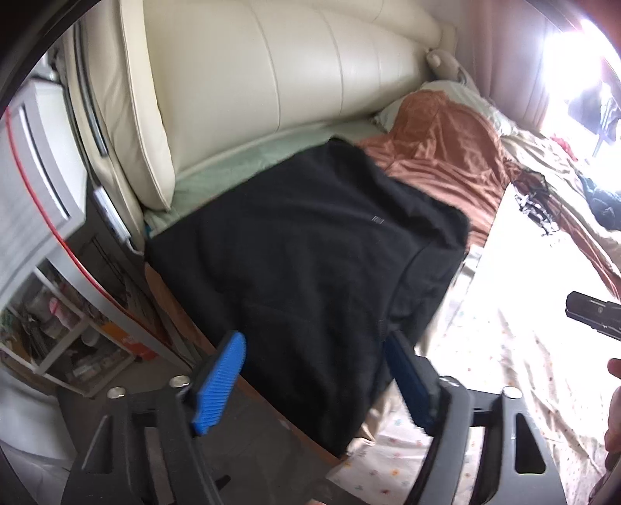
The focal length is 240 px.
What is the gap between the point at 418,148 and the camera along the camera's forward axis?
1.667 feet

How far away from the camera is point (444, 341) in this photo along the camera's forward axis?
0.758 feet

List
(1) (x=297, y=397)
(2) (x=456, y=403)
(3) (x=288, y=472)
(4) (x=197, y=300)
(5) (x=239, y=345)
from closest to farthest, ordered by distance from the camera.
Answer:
1. (2) (x=456, y=403)
2. (5) (x=239, y=345)
3. (1) (x=297, y=397)
4. (4) (x=197, y=300)
5. (3) (x=288, y=472)

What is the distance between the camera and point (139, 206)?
0.32m

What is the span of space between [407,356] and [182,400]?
0.09 meters

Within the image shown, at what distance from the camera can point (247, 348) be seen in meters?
0.14

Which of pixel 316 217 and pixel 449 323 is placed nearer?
pixel 316 217

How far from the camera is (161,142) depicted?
0.28 metres

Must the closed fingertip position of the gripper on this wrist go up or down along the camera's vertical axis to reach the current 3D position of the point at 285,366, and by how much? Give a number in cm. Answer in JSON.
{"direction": "down", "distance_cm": 2.3}

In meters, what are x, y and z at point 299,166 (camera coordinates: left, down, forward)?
(0.013, -0.124, 0.261)

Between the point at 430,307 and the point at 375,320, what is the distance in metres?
0.06

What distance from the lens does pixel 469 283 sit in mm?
283

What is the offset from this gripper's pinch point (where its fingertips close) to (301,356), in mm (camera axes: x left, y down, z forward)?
(5, 17, 8)

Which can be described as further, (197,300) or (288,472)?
(288,472)

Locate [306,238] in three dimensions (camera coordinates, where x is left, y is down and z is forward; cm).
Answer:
(0.3, -2.7, 19.5)

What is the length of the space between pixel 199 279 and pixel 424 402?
0.523ft

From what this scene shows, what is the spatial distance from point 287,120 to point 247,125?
10.7 cm

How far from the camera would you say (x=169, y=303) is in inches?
7.56

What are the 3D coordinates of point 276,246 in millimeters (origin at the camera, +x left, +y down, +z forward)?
(27, -20, 186)

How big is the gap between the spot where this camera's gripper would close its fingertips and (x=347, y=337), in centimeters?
2.8

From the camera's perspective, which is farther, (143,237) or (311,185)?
(143,237)

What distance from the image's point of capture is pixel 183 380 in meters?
0.07

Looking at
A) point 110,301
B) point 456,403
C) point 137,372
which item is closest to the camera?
point 456,403

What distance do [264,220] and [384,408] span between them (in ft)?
0.61

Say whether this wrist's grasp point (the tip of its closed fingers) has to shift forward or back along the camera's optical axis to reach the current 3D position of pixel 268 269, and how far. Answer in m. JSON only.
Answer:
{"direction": "forward", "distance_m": 0.041}

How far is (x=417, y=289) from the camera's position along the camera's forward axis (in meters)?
0.18

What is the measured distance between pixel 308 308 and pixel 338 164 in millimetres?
204
